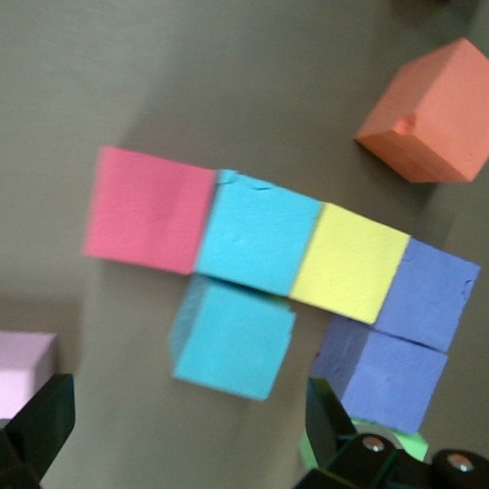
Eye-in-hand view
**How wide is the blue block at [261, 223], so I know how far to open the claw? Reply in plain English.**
For the blue block at [261, 223], the width is 0.06 m.

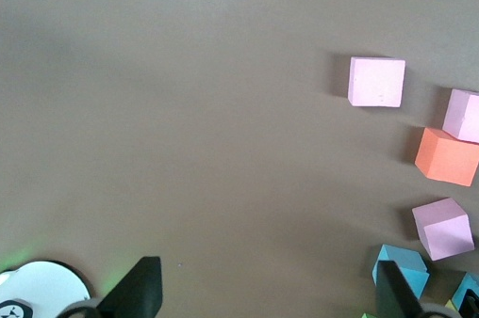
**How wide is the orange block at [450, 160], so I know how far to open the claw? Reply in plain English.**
For the orange block at [450, 160], the width is 0.08 m.

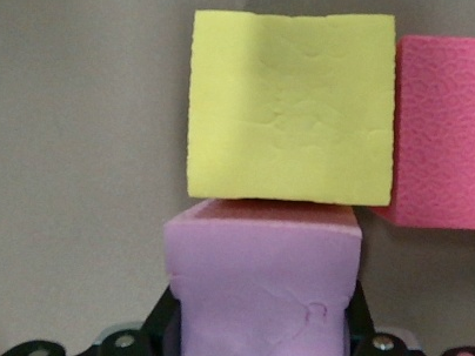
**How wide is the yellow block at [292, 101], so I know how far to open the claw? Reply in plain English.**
For the yellow block at [292, 101], the width is 0.06 m.

